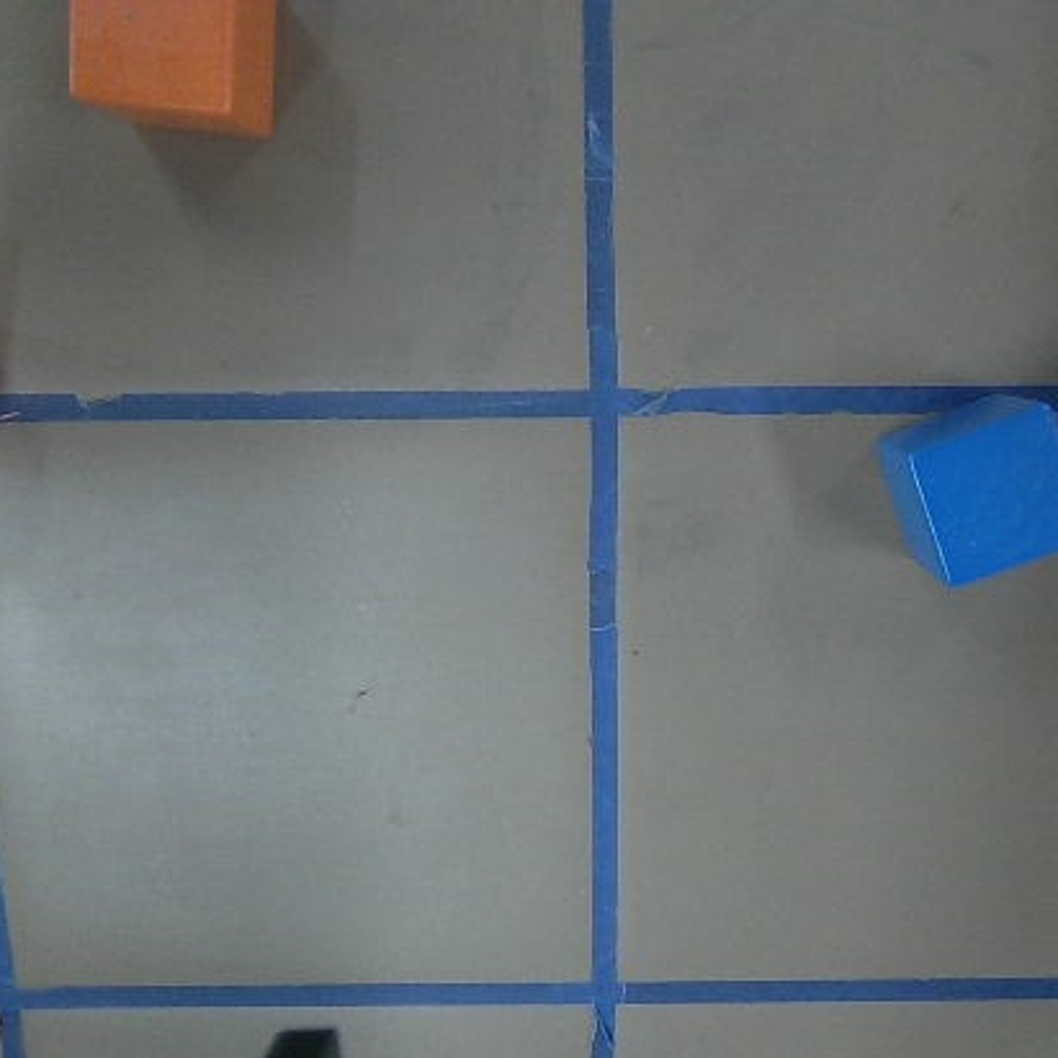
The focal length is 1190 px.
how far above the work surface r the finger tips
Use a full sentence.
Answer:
To bring its tips level with the work surface, the hand must descend 11.7 inches.
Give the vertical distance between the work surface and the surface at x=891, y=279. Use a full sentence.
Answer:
Measured up from the work surface, the surface at x=891, y=279 is at 0.0 inches.
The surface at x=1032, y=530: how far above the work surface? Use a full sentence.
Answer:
The surface at x=1032, y=530 is 2.0 inches above the work surface.
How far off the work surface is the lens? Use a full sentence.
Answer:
The lens's height over the work surface is 17.3 inches.
